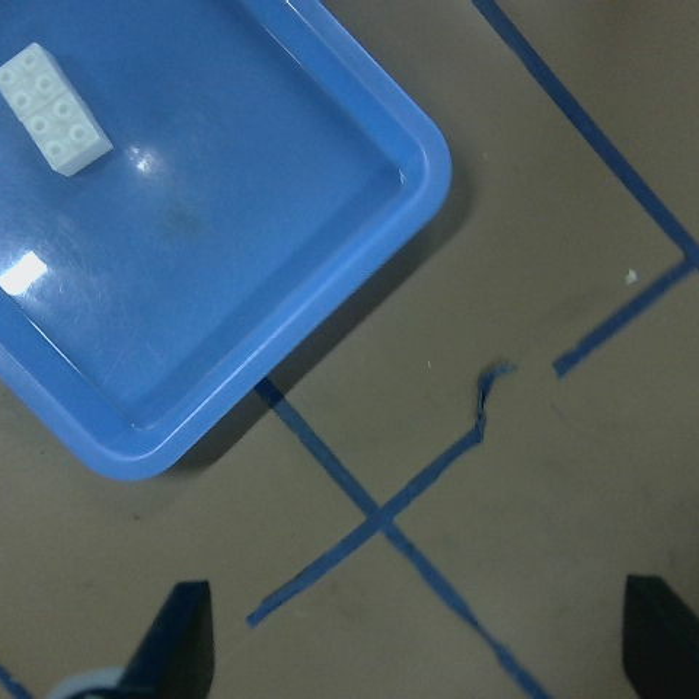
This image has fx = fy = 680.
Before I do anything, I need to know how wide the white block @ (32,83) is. Roughly 3.4 centimetres.
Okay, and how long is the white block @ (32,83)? Roughly 6.8 centimetres.
